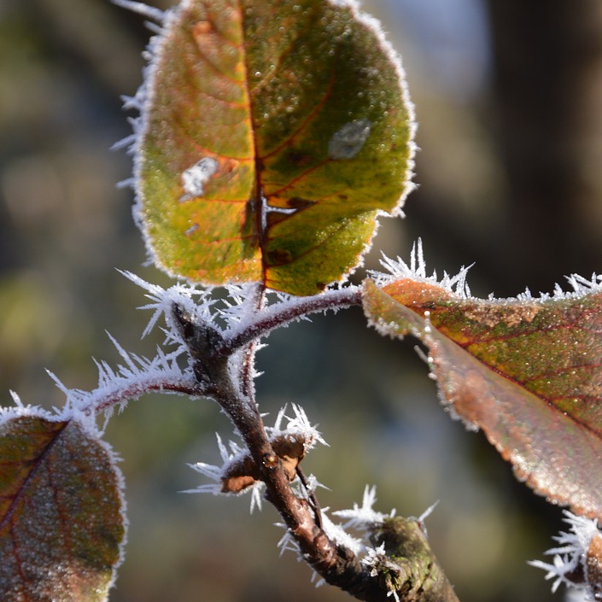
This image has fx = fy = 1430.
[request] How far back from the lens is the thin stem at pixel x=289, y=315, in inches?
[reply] 7.2 in
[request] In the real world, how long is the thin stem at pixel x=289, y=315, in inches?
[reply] 0.8 in
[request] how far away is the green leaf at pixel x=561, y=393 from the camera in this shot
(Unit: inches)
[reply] 7.0 in
